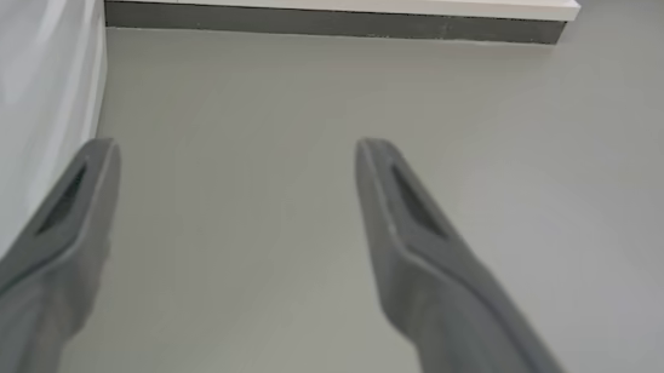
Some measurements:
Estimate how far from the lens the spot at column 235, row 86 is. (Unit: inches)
31.1

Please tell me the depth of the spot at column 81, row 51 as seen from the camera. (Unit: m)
0.547

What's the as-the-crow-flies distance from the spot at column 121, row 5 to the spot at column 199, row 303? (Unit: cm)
47.5

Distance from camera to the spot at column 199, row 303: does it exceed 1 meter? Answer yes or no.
no

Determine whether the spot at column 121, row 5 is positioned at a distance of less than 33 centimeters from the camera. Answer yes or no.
no

